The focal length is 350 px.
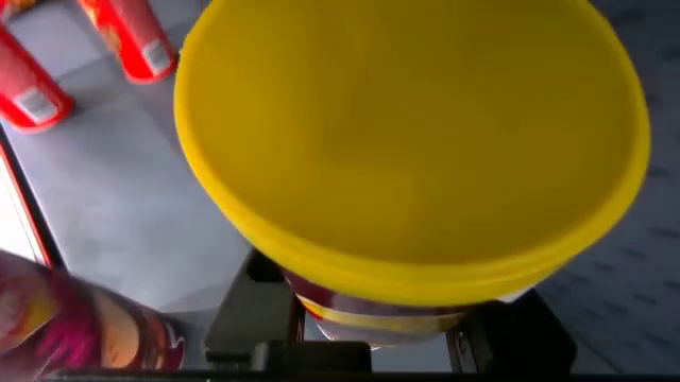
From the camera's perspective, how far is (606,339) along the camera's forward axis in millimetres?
255

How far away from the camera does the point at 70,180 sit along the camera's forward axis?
14.04 inches

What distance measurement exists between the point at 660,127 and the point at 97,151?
0.462 metres

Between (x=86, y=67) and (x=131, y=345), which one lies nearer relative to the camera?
(x=131, y=345)

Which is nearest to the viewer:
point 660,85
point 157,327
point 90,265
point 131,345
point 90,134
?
point 660,85

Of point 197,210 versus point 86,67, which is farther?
point 86,67

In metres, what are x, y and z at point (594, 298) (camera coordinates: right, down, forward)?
(0.177, 0.074, 0.243)

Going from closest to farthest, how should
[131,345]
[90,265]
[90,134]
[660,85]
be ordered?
[660,85]
[131,345]
[90,265]
[90,134]

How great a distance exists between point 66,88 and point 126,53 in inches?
4.51

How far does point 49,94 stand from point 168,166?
156 millimetres

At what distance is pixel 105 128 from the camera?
1.295 feet

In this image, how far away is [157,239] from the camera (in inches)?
12.60

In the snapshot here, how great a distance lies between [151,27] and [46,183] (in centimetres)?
19.5

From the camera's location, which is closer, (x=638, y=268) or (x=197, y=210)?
(x=638, y=268)

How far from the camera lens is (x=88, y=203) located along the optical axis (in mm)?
342

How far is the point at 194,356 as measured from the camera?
262 mm

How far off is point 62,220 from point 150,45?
0.669 feet

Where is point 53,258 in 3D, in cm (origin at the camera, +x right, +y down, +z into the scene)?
(-25.6, 5.9, 31.4)

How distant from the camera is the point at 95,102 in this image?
1.371 feet

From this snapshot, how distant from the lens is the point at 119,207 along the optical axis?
1.112ft

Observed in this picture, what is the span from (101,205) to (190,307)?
0.148 m

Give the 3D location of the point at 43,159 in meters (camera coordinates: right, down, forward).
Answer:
(-0.315, -0.035, 0.372)

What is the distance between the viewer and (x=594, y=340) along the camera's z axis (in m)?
0.264
